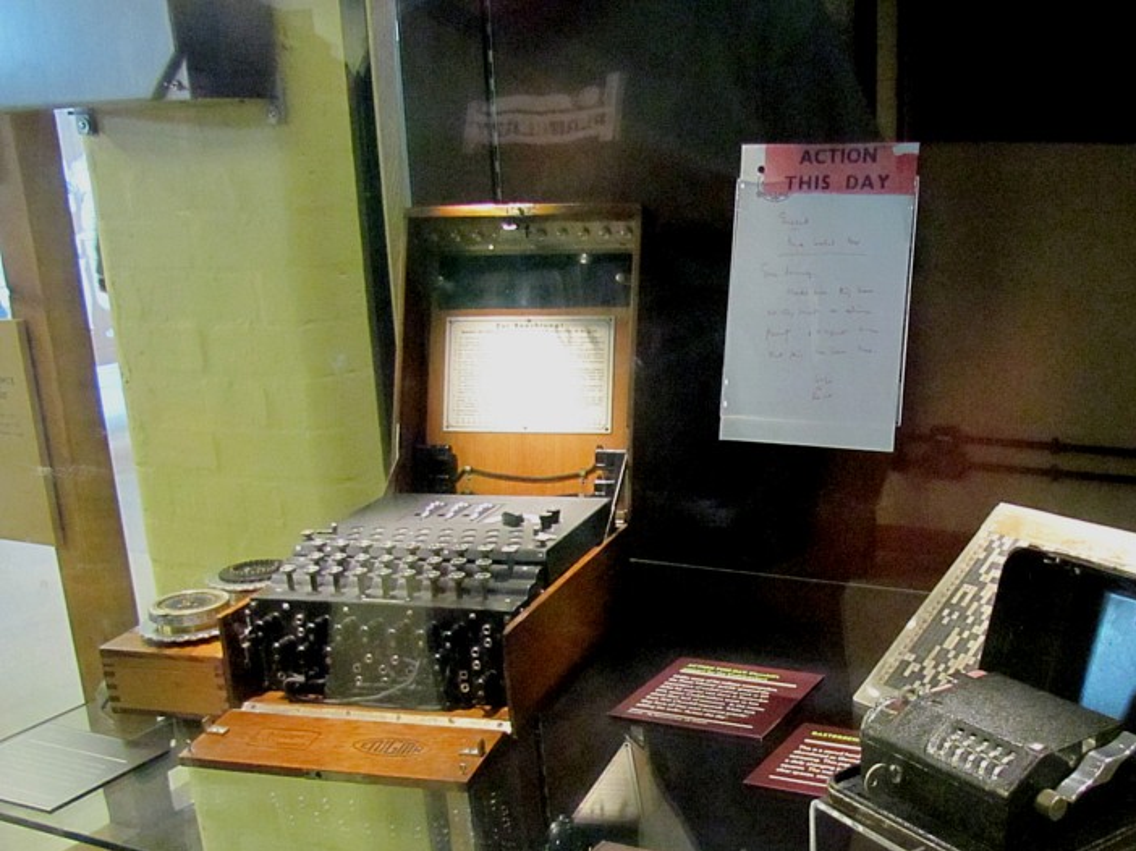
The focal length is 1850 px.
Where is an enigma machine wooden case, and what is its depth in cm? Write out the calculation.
Location: (471, 487)
Edges: (313, 761), (601, 209)
Apparent size = √((601 − 313)² + (761 − 209)²) = 623 px
Actual size ≈ 59.2 cm
Distance = focal length × actual size ÷ apparent size = 1850 × 59.2 ÷ 623 = 175.8 cm
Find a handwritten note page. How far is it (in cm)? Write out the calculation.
Location: (819, 295)
Edges: (806, 440), (835, 146)
Apparent size = √((835 − 806)² + (440 − 146)²) = 295 px
Actual size ≈ 27.2 cm
Distance = focal length × actual size ÷ apparent size = 1850 × 27.2 ÷ 295 = 170.6 cm
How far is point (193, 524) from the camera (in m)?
2.017
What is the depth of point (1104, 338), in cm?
159.6
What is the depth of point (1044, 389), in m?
1.630
